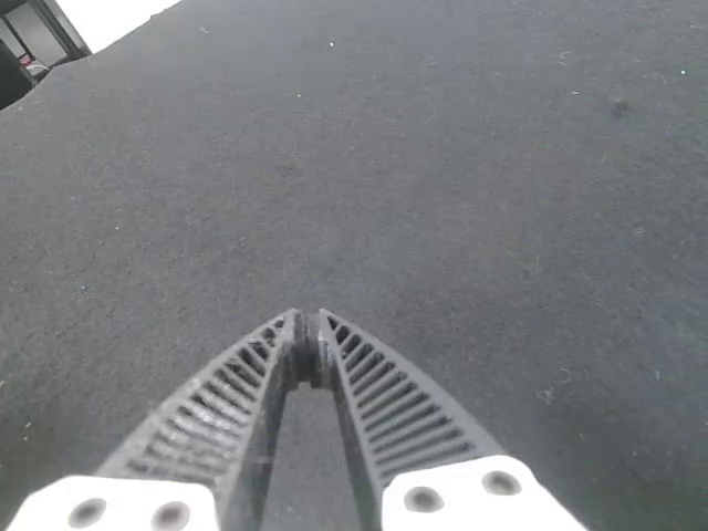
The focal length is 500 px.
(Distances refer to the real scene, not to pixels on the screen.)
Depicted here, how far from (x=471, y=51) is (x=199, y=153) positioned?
6.73 inches

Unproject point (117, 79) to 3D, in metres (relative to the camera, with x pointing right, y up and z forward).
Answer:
(-0.184, 0.139, 0.373)

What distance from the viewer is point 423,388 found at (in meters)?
0.10

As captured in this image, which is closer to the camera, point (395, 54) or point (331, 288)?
point (331, 288)

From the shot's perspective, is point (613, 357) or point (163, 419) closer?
point (163, 419)

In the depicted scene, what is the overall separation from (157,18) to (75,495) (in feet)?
1.42

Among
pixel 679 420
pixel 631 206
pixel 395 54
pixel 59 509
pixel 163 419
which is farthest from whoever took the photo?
pixel 395 54

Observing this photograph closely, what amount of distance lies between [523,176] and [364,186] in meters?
0.08

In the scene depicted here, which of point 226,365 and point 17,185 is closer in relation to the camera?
point 226,365

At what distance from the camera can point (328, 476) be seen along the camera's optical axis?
17.7 centimetres

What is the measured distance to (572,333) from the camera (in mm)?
184

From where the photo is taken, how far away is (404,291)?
0.695 feet

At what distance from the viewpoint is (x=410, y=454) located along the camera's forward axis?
0.09m

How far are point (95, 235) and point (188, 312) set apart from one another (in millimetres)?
92

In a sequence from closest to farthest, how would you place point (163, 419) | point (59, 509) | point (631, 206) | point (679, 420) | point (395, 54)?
point (59, 509), point (163, 419), point (679, 420), point (631, 206), point (395, 54)

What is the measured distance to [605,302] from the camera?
0.614 ft

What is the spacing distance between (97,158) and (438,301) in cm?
24.8

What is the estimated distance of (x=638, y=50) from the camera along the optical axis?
255mm

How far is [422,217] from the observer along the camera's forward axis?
9.12 inches

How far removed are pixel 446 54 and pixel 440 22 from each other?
0.109 ft

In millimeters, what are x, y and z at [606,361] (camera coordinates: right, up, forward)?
(85, -33, 175)

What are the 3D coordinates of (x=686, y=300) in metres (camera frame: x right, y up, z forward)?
(0.116, -0.012, 0.180)

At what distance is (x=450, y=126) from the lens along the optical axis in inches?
10.24
